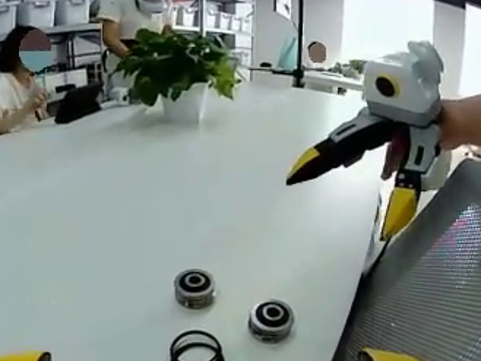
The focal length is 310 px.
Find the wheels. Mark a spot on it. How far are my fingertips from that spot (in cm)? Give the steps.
Where the fingertips would meet: at (227, 360), depth ≈ 11.6 cm
Wheels: at (195, 285), depth ≈ 30.1 cm
Ahead = object depth − fingertip depth = 30.1 − 11.6 = 18.5 cm
Right of the fingertips ≈ -2.7 cm
Down from the fingertips ≈ 1.1 cm
Total distance = √(ahead² + right² + down²) = √(18.5² + (-2.7)² + 1.1²) = 18.7 cm
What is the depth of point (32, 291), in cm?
30.5
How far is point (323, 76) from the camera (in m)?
2.825
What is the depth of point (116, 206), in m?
0.478
